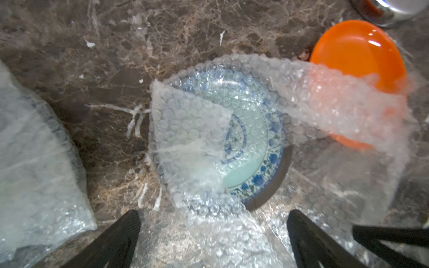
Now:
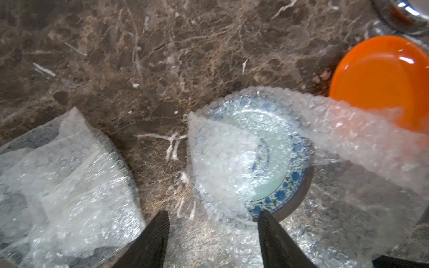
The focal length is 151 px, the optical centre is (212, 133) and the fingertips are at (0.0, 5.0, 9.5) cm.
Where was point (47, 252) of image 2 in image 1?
out of view
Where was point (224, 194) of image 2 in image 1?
[194, 179]
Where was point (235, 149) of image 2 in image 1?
[207, 125]
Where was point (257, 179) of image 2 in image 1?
[233, 161]
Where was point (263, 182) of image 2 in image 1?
[240, 164]
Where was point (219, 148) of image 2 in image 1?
[189, 124]
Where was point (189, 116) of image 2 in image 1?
[154, 84]
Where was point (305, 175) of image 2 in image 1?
[283, 157]
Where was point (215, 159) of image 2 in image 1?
[184, 136]
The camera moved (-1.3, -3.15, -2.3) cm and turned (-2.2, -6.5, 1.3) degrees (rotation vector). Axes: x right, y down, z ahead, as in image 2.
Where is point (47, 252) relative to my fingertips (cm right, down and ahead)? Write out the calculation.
Same point in image 1: out of view, so can't triangulate
Estimated depth ≈ 15.0 cm
Right of the camera ≈ -16.6 cm
Down from the camera ≈ 11.1 cm
Offset = (right, down, depth) - fingertips = (-16.6, 11.1, 15.0) - (0.0, 5.0, 9.5) = (-16.6, 6.1, 5.5) cm
Between the fingers? no
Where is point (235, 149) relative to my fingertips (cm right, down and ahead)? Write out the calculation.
Same point in image 1: (207, 125)
Lens distortion: small
With the camera's turn undone = (207, 125) rotated by (2.2, 6.5, -1.3) degrees = (224, 119)
Disparity in y = 119 - 149 = -30 px
Pixels from centre = 119 - 133 = -14 px
Depth = (focal length × move down - pixels from centre × move ahead) / disparity = (151 × (-3.15) - (-14) × (-2.3)) / (-30) = (-475.65 - 32.2) / (-30) = -507.85 / (-30) = 16.9 cm
Right of the camera ≈ 2.6 cm
Down from the camera ≈ 1.6 cm
Offset = (right, down, depth) - fingertips = (2.6, 1.6, 16.9) - (0.0, 5.0, 9.5) = (2.6, -3.4, 7.4) cm
Between the fingers? no
